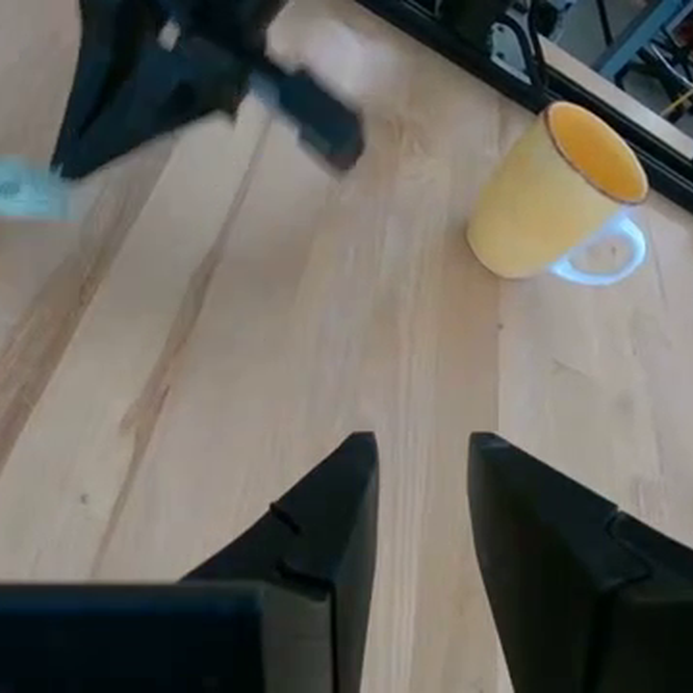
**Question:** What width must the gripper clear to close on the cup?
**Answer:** 4.0 inches.

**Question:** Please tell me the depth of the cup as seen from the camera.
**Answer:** 14.9 inches.

